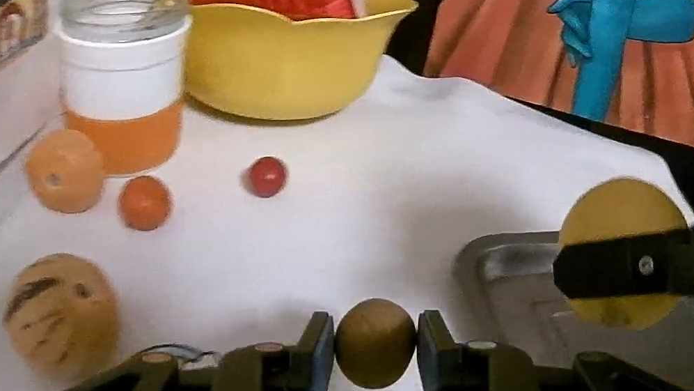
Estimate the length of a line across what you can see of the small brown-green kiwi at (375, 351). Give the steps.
Real size ~ 2.8 cm
Edge pixels: (375, 298), (375, 389)
Size in pixels = 389 - 298 = 91 px
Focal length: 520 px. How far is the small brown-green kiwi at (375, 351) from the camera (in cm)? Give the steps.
Depth = focal length * real size / size in pixels = 520 * 2.8 / 91 = 16.0 cm
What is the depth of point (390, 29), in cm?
36.4
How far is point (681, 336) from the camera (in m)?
0.256
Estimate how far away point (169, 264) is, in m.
0.249
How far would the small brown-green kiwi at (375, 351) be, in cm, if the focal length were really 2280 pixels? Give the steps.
Depth = focal length * real size / size in pixels = 2280 * 2.8 / 91 = 70.2 cm
